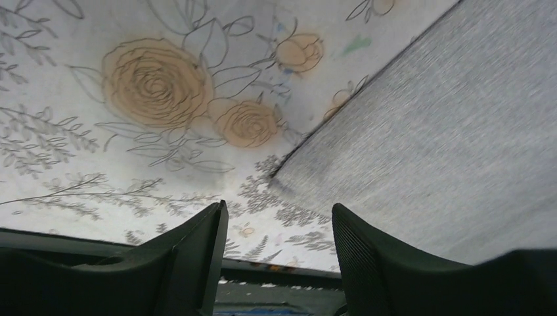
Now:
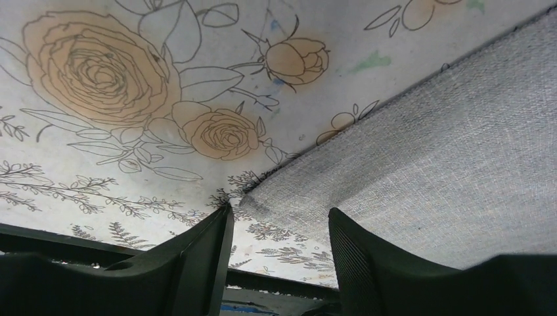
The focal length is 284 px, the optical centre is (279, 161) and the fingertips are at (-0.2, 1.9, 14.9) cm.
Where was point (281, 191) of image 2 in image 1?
[301, 169]
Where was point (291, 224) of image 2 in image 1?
[314, 205]
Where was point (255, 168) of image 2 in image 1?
[277, 151]
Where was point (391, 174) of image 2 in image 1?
[392, 142]
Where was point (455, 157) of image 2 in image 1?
[442, 117]
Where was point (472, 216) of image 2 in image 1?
[474, 176]
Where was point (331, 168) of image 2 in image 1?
[340, 142]
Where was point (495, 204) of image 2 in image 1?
[491, 159]
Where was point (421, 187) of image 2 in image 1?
[420, 150]
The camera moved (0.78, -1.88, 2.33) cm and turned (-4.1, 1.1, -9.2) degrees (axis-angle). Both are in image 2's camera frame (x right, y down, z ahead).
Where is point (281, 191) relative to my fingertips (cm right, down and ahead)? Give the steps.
Match in image 1: (301, 169)
Lens distortion: small
Corrected for the turn = (301, 169) rotated by (4.1, -1.1, 9.2) degrees = (296, 152)
Parallax in y = 152 - 191 = -39 px
Pixels from centre = 152 - 161 = -9 px
Depth = (focal length · move down - pixels from centre · move ahead) / parallax = (284 · (-1.88) - (-9) · 2.33) / (-39) = (-533.92 - (-20.97)) / (-39) = -512.95 / (-39) = 13.2 cm
Right of the camera = (x - centre x) · depth / focal length = (281 - 279) · 13.2 / 284 = 0.1 cm
Down from the camera = (y - centre y) · depth / focal length = (191 - 161) · 13.2 / 284 = 1.4 cm
From the fingertips = (right, down, depth) - fingertips = (0.1, 1.4, 13.2) - (-0.2, 1.9, 14.9) = (0.3, -0.5, -1.7) cm
Is that point where the fingertips would close? maybe
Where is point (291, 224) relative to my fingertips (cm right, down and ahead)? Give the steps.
Match in image 1: (314, 205)
Lens distortion: small
Corrected for the turn = (314, 205) rotated by (4.1, -1.1, 9.2) degrees = (302, 189)
Parallax in y = 189 - 224 = -35 px
Pixels from centre = 189 - 161 = 28 px
Depth = (focal length · move down - pixels from centre · move ahead) / parallax = (284 · (-1.88) - 28 · 2.33) / (-35) = (-533.92 - 65.24) / (-35) = -599.16 / (-35) = 17.1 cm
Right of the camera = (x - centre x) · depth / focal length = (291 - 279) · 17.1 / 284 = 0.7 cm
Down from the camera = (y - centre y) · depth / focal length = (224 - 161) · 17.1 / 284 = 3.8 cm
From the fingertips = (right, down, depth) - fingertips = (0.7, 3.8, 17.1) - (-0.2, 1.9, 14.9) = (0.9, 1.9, 2.2) cm
Is that point where the fingertips would close? no
